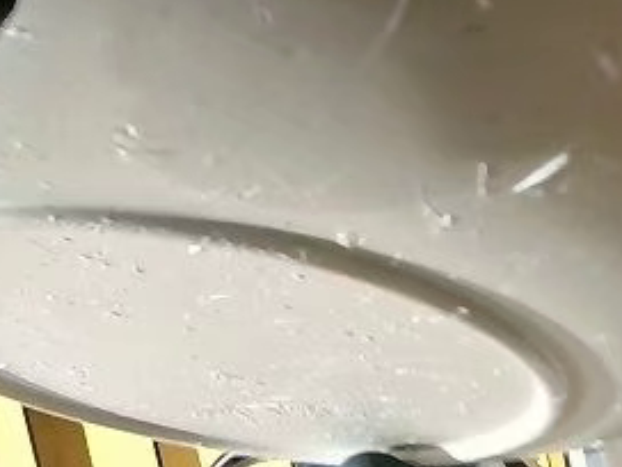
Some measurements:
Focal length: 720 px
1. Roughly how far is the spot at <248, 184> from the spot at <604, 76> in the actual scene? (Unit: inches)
1.8 inches.
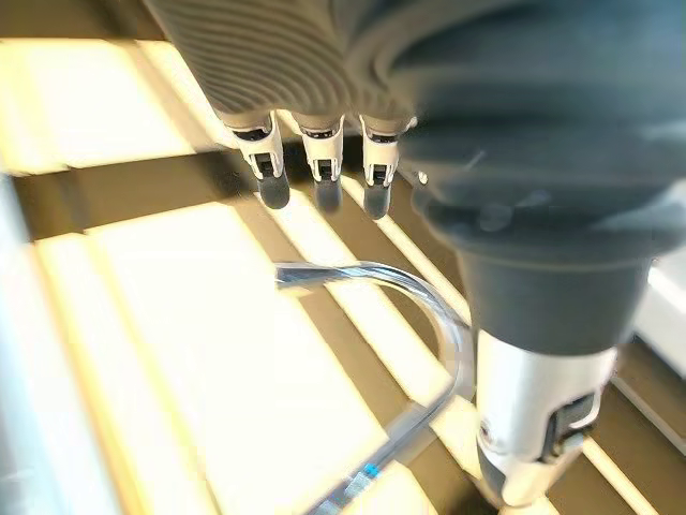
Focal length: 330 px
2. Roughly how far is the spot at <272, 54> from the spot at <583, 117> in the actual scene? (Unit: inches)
2.3 inches.
